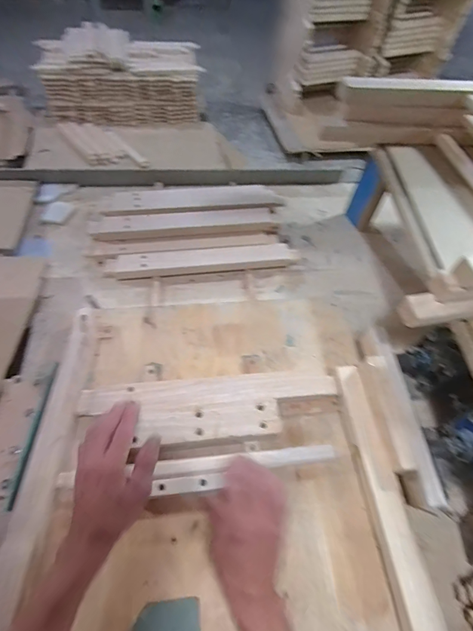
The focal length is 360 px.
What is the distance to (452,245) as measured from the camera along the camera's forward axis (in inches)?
24.51

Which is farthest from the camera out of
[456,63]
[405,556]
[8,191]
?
[456,63]

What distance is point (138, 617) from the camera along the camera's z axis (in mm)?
464

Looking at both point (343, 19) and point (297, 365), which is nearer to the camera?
point (297, 365)

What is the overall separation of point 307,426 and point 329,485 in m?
0.093

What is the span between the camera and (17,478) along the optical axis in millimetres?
491

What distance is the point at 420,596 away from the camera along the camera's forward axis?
47.4cm

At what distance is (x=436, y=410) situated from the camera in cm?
65.9

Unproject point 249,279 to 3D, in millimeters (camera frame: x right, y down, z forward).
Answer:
(30, -80, 811)

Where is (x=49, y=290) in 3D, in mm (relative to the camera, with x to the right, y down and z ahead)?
(-387, -52, 744)

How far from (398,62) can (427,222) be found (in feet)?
7.407

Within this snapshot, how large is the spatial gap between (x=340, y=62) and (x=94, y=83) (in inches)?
59.93

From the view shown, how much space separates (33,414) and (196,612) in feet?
1.154

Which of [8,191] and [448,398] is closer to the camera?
[448,398]

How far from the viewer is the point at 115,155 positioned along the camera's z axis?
6.523 feet

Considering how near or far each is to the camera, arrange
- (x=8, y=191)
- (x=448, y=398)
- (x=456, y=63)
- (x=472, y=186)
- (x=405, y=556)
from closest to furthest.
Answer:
(x=405, y=556) → (x=448, y=398) → (x=472, y=186) → (x=8, y=191) → (x=456, y=63)

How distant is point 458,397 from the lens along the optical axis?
63.1cm

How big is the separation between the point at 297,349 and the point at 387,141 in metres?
0.492

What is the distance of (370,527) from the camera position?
532mm

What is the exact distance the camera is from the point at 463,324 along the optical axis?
1.795 ft

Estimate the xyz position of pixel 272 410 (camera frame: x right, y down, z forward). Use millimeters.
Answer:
(58, 154, 582)

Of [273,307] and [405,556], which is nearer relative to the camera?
[405,556]

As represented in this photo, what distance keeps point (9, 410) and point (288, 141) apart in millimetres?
2261
